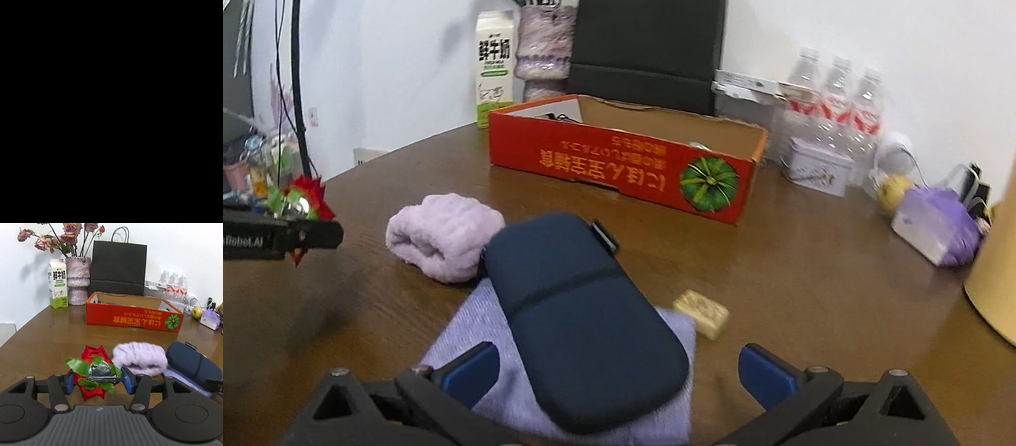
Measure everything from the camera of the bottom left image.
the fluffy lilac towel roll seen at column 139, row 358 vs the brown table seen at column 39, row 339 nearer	the fluffy lilac towel roll
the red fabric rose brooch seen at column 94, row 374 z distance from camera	12 cm
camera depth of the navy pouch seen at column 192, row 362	20 cm
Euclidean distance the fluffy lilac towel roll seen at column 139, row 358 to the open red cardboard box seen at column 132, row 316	22 cm
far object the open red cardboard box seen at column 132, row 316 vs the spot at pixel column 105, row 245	the spot at pixel column 105, row 245
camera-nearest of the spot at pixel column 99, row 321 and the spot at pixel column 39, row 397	the spot at pixel column 39, row 397
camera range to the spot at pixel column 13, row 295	65 cm
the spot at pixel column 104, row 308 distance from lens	39 cm
